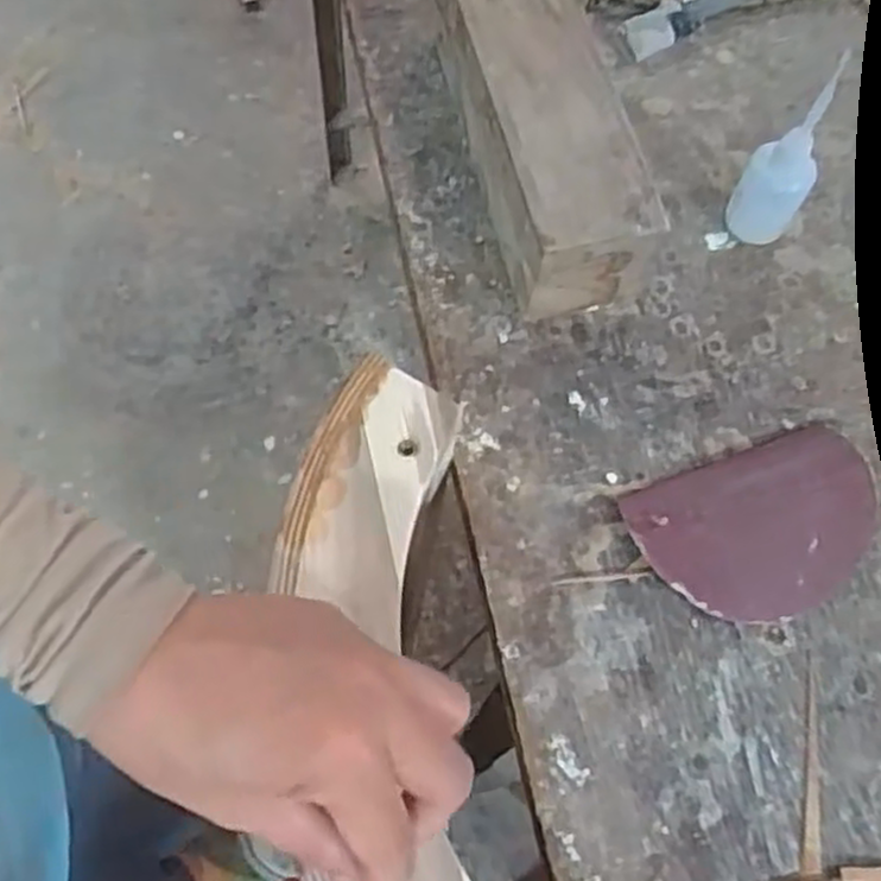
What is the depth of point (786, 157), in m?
0.442
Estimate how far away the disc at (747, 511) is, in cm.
42.3
